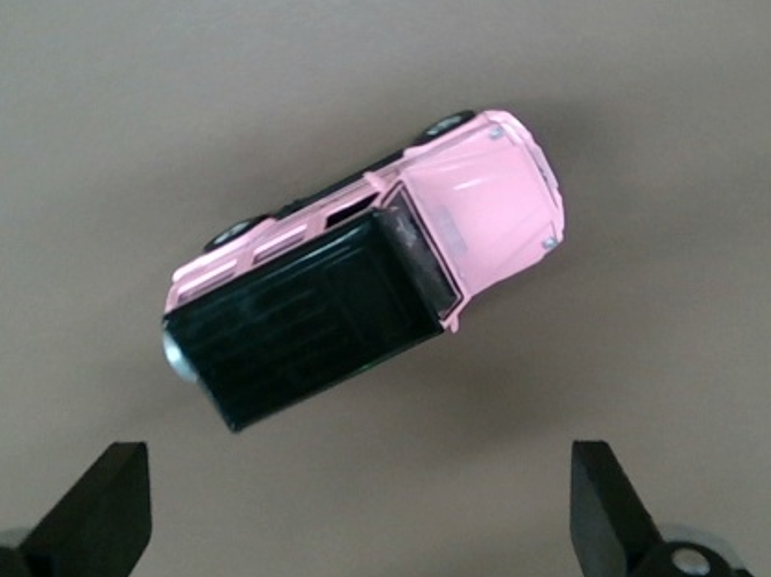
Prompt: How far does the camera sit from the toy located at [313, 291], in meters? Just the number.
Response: 0.198

